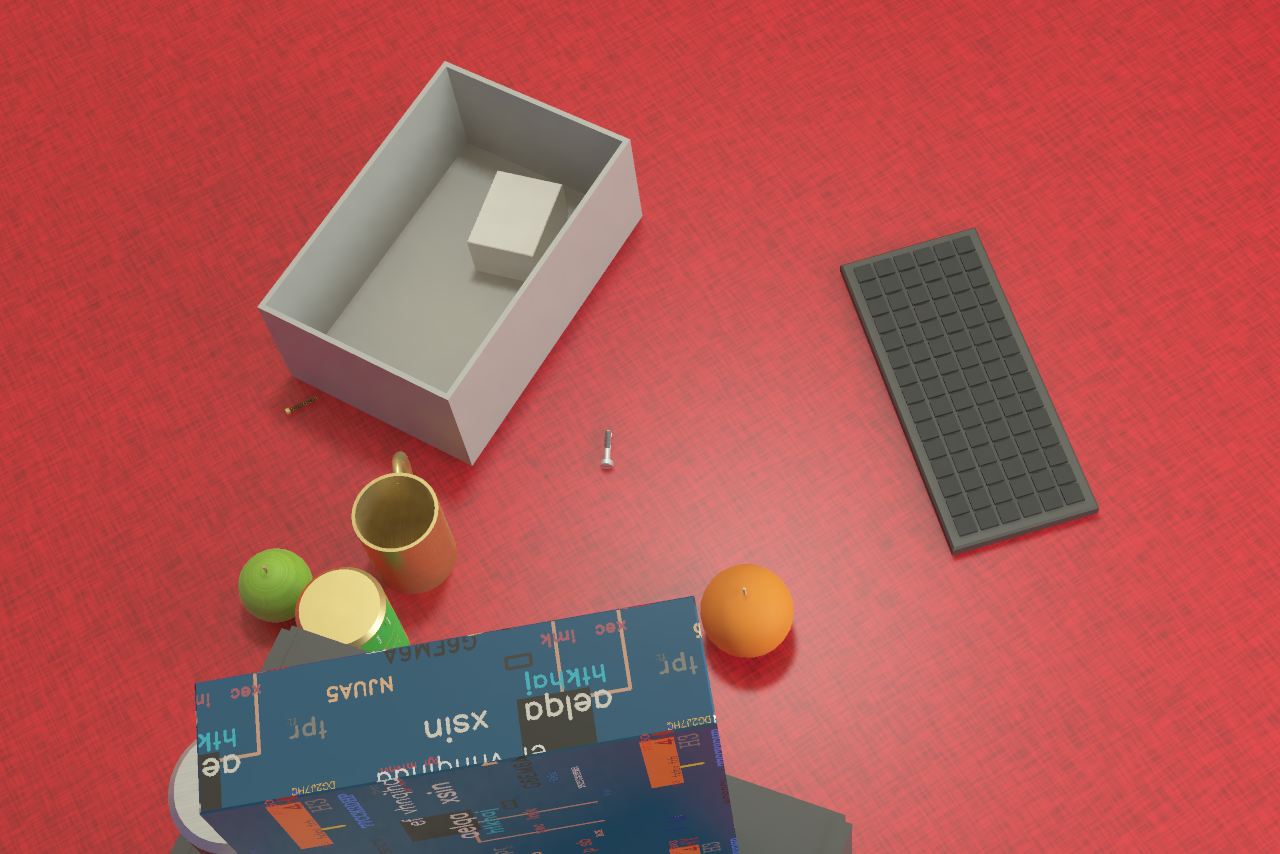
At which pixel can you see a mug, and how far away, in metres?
[401,523], 1.699 metres

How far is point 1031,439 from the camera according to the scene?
5.469ft

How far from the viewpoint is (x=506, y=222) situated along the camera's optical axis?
1782mm

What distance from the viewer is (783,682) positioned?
5.253 ft

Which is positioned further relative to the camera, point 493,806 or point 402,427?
point 402,427

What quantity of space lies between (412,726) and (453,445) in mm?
979

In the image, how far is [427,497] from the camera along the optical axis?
5.403 ft

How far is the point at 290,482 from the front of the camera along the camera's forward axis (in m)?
1.733

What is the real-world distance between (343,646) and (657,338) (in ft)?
2.401

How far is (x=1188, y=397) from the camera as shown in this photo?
1691mm

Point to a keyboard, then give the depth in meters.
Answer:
(967, 392), 1.694 meters

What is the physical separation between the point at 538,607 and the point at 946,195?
0.550 metres

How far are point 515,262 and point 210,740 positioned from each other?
1077 mm

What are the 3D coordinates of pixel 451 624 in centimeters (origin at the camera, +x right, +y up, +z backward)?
(-16.1, -16.8, -165.3)

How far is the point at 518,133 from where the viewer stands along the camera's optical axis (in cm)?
182.0

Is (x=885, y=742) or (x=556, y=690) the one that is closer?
(x=556, y=690)

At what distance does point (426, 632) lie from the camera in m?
1.652

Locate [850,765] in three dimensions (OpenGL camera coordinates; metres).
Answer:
(0.170, -0.273, -1.562)

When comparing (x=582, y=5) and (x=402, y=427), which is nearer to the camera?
(x=402, y=427)
